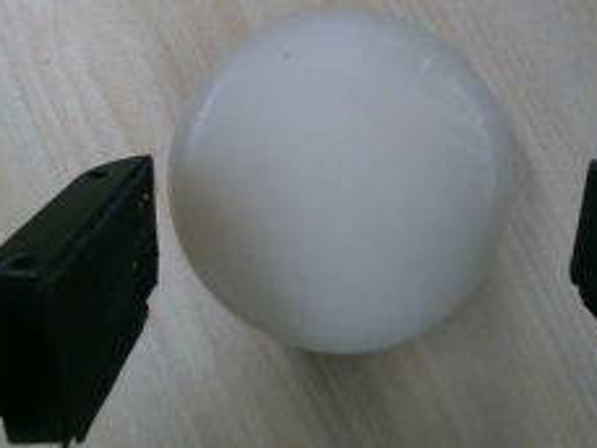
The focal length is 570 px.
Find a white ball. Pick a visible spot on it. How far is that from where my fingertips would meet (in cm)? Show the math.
Where the fingertips would meet: at (354, 178), depth ≈ 11.2 cm
White ball: at (342, 165), depth ≈ 10.3 cm
Forward = object depth - fingertip depth = 10.3 - 11.2 = -0.9 cm
Right of the fingertips ≈ -0.3 cm
Down from the fingertips ≈ -0.3 cm
Distance = sqrt(forward^2 + right^2 + down^2) = sqrt((-0.9)^2 + (-0.3)^2 + (-0.3)^2) = 1.0 cm
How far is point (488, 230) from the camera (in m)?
0.105
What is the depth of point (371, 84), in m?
0.103
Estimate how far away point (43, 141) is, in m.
0.139
